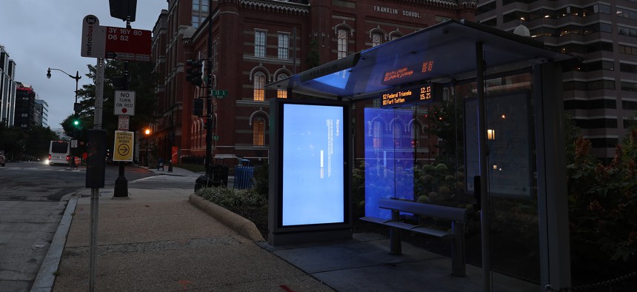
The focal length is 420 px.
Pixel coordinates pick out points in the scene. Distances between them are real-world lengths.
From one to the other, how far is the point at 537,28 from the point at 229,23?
54.0 m

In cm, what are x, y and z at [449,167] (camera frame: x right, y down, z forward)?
(244, 39, 773)

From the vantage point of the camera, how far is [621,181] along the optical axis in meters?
5.08

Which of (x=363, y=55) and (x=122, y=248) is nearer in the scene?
(x=363, y=55)

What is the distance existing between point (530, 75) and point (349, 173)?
3.63 meters

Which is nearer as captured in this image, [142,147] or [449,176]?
[449,176]

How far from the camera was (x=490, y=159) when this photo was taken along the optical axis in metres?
5.12

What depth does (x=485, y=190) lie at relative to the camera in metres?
4.39

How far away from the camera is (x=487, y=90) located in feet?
17.4

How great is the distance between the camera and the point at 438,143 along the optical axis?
30.8 ft

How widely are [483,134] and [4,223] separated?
10.2 metres

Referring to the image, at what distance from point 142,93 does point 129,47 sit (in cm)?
5443

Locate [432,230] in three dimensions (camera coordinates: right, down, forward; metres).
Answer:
(1.62, 1.20, 5.93)

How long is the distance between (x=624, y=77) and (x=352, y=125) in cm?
7793

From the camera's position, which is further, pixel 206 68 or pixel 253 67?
pixel 253 67

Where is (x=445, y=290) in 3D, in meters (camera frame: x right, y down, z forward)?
(1.46, 1.67, 4.80)

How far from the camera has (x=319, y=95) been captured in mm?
8391

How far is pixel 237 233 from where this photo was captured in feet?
27.2

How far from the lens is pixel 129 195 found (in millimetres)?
15461

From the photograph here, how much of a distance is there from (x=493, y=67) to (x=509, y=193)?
1.58m

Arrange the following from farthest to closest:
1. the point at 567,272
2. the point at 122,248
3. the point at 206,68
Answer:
the point at 206,68 > the point at 122,248 > the point at 567,272

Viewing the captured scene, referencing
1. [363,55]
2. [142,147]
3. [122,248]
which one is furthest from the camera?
[142,147]

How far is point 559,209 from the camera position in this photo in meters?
4.33
